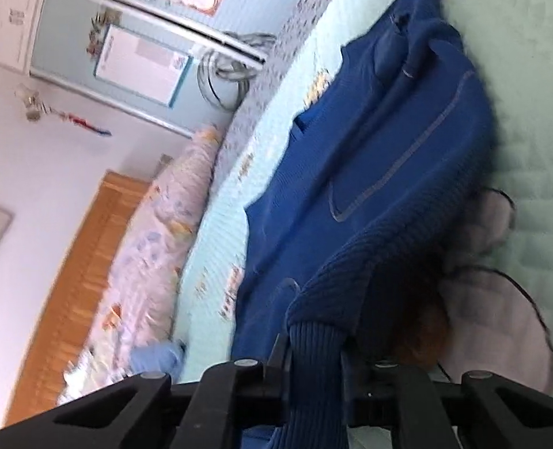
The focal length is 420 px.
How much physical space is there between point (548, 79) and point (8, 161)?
102.68 inches

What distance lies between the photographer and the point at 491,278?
18.1 centimetres

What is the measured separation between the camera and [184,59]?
2.598m

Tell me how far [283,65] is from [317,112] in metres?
0.684

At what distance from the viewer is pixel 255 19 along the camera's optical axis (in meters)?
2.423

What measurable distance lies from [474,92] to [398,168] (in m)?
0.084

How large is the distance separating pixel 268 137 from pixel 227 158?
673 millimetres

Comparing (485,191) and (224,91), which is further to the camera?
(224,91)

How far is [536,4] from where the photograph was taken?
211 millimetres

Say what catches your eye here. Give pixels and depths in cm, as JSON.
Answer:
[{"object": "wooden headboard", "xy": [75, 281], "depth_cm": 175.7}]

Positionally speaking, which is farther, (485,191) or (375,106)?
(375,106)

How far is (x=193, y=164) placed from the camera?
1.760m

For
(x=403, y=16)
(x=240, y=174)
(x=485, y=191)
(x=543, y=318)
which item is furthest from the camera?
(x=240, y=174)

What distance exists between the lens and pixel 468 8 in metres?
0.290

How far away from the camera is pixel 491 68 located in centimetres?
23.9

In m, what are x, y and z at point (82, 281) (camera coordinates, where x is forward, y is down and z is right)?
(1.772, 0.243, -0.870)

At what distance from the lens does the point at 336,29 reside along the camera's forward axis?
0.703 meters

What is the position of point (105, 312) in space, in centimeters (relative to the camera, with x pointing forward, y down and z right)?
(136.5, 29.1, -58.7)
